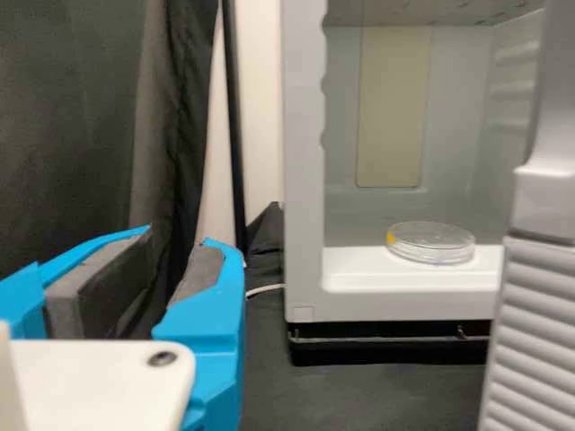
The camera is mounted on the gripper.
Am I right that the spot at pixel x=446, y=332 is closer to the camera than the spot at pixel x=223, y=209, or not? Yes or no?
Yes.
please estimate depth for the spot at pixel x=269, y=170
Give it in centimetres. Digits only.
103.6
What's the distance to the spot at pixel x=155, y=169 from the camera position? Give it in centimetres. Digits only.
91.5
Is it the spot at pixel x=191, y=127 or the spot at pixel x=305, y=345 that's farther from the camera?
spot at pixel x=191, y=127
Estimate how far from the lens the spot at pixel x=206, y=128 is. Give it in centimetres. Digits only.
97.4
